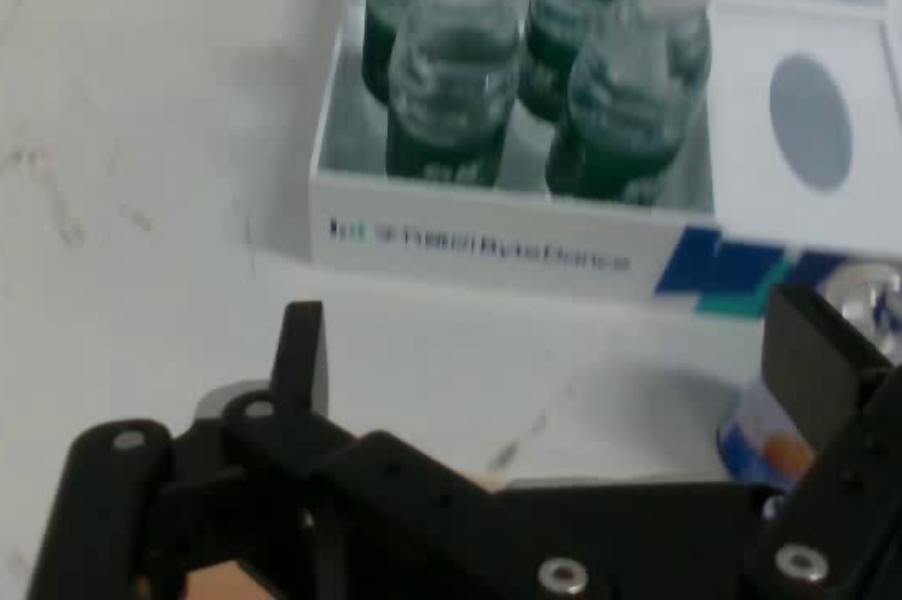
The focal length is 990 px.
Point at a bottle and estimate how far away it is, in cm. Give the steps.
Location: (457, 55)
Edge pixels: (398, 40), (517, 54)
Apparent size = sqrt((517 - 398)**2 + (54 - 40)**2) = 120 px
Real size ~ 5.3 cm
Depth = focal length * real size / apparent size = 990 * 5.3 / 120 = 43.7 cm
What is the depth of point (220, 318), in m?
0.51
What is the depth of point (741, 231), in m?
0.46
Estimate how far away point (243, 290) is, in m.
0.52
